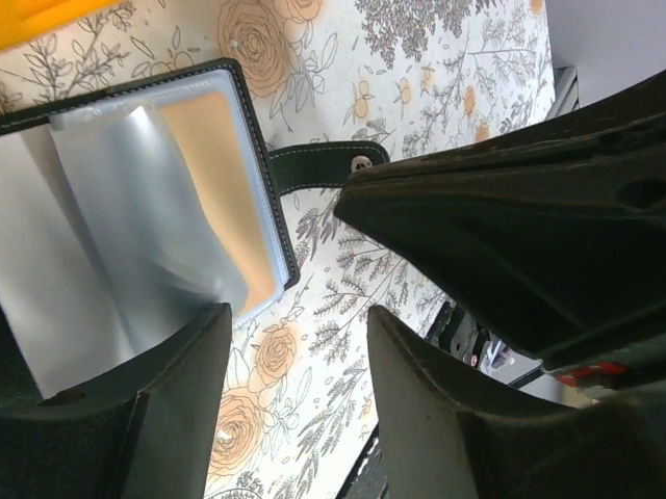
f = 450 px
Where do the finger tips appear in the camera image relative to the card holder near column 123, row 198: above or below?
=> below
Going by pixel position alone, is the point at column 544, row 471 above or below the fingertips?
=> below
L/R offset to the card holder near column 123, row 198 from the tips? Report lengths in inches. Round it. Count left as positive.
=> 2
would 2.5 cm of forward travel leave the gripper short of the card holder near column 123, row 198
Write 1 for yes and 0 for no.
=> 0
